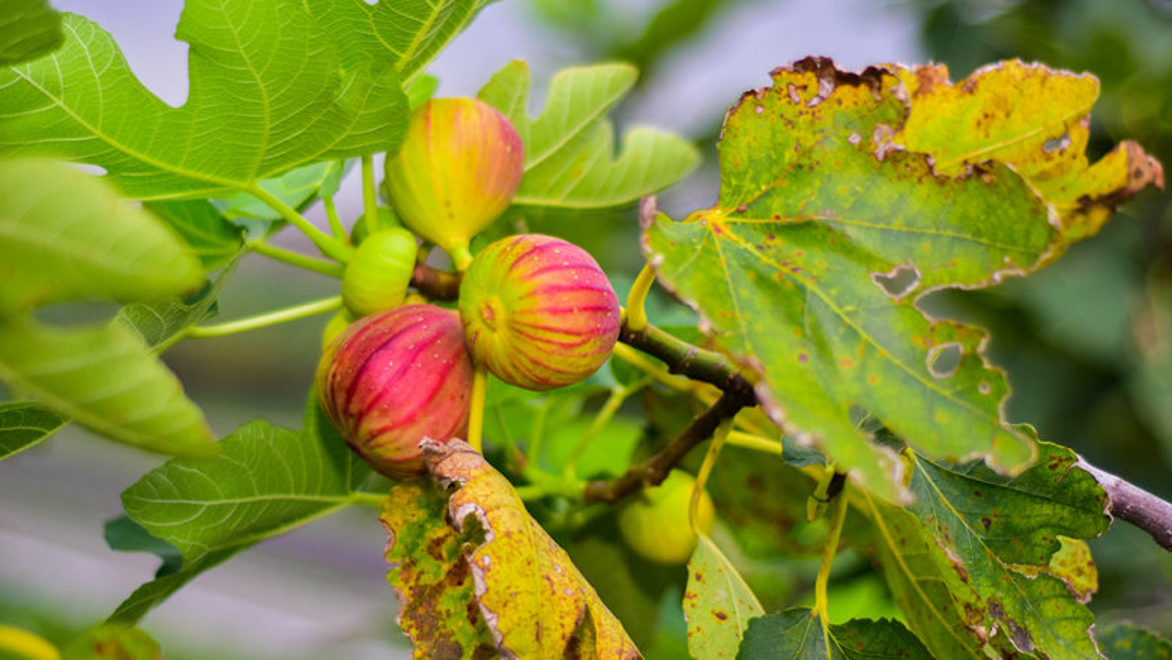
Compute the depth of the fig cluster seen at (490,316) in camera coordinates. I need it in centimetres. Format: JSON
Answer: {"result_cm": 34.4}
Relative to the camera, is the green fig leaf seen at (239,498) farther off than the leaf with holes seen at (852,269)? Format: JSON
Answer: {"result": true}
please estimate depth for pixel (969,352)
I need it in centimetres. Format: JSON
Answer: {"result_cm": 31.3}
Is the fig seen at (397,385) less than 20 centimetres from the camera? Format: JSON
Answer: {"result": false}
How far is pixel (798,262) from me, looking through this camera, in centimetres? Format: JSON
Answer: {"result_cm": 33.1}
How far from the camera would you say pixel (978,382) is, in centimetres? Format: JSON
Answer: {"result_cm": 30.7}
